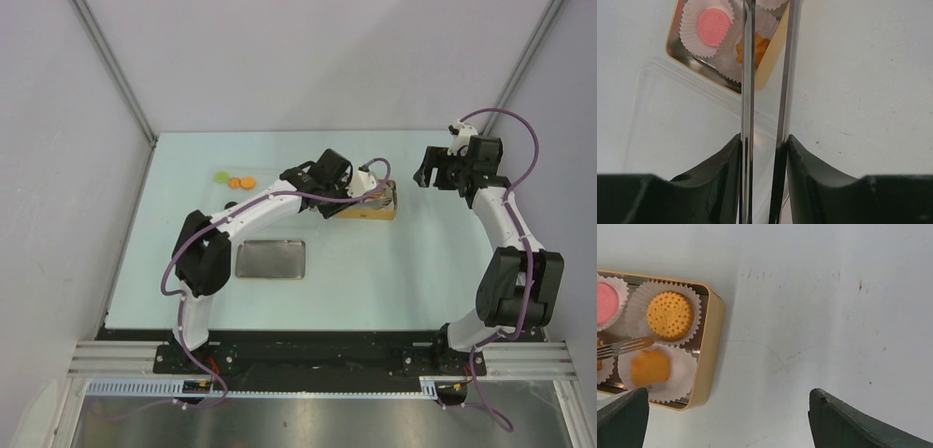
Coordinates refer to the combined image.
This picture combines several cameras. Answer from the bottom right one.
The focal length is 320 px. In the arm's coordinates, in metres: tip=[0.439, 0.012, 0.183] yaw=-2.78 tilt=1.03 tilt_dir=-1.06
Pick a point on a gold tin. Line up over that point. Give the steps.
Gold tin: at (710, 337)
Going straight down, the gripper lands at: (769, 396)
Gap right in the image ≈ -0.050 m
Gap up in the image ≈ 0.055 m
Image right, in the arm's axes = (cos(yaw), sin(yaw)) = (cos(-2.78), sin(-2.78)) = (-0.935, -0.354)
Image up, in the arm's axes = (-sin(yaw), cos(yaw)) = (0.354, -0.935)
Move = gap right · image right + gap up · image up = -0.050 · (-0.935, -0.354) + 0.055 · (0.354, -0.935) = (0.066, -0.034) m
Goal = tip + move = (0.439, 0.012) + (0.066, -0.034) = (0.505, -0.022) m
Length of the move = √(0.066² + (-0.034)²) = 0.074 m
Lined up already (within 0.02 m)? 0.074 ≥ 0.02, so no
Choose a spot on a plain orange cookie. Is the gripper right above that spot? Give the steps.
Plain orange cookie: at (649, 366)
Going straight down, the gripper lands at: (769, 396)
Gap right in the image ≈ -0.117 m
Gap up in the image ≈ 0.030 m
Image right, in the arm's axes = (cos(yaw), sin(yaw)) = (cos(-2.78), sin(-2.78)) = (-0.935, -0.354)
Image up, in the arm's axes = (-sin(yaw), cos(yaw)) = (0.354, -0.935)
Move = gap right · image right + gap up · image up = -0.117 · (-0.935, -0.354) + 0.030 · (0.354, -0.935) = (0.120, 0.013) m
Goal = tip + move = (0.439, 0.012) + (0.120, 0.013) = (0.559, 0.025) m
Length of the move = √(0.120² + 0.013²) = 0.121 m
Lined up (within 0.02 m)? 0.121 ≥ 0.02, so no
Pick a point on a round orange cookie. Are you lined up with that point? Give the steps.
Round orange cookie: at (669, 316)
Going straight down, the gripper lands at: (769, 396)
Gap right in the image ≈ -0.096 m
Gap up in the image ≈ 0.081 m
Image right, in the arm's axes = (cos(yaw), sin(yaw)) = (cos(-2.78), sin(-2.78)) = (-0.935, -0.354)
Image up, in the arm's axes = (-sin(yaw), cos(yaw)) = (0.354, -0.935)
Move = gap right · image right + gap up · image up = -0.096 · (-0.935, -0.354) + 0.081 · (0.354, -0.935) = (0.118, -0.042) m
Goal = tip + move = (0.439, 0.012) + (0.118, -0.042) = (0.557, -0.030) m
Length of the move = √(0.118² + (-0.042)²) = 0.125 m
Lined up (within 0.02 m)? 0.125 ≥ 0.02, so no
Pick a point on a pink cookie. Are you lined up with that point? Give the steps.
Pink cookie: at (599, 303)
Going straight down, the gripper lands at: (769, 396)
Gap right in the image ≈ -0.179 m
Gap up in the image ≈ 0.101 m
Image right, in the arm's axes = (cos(yaw), sin(yaw)) = (cos(-2.78), sin(-2.78)) = (-0.935, -0.354)
Image up, in the arm's axes = (-sin(yaw), cos(yaw)) = (0.354, -0.935)
Move = gap right · image right + gap up · image up = -0.179 · (-0.935, -0.354) + 0.101 · (0.354, -0.935) = (0.203, -0.031) m
Goal = tip + move = (0.439, 0.012) + (0.203, -0.031) = (0.642, -0.019) m
Length of the move = √(0.203² + (-0.031)²) = 0.205 m
Lined up (within 0.02 m)? 0.205 ≥ 0.02, so no
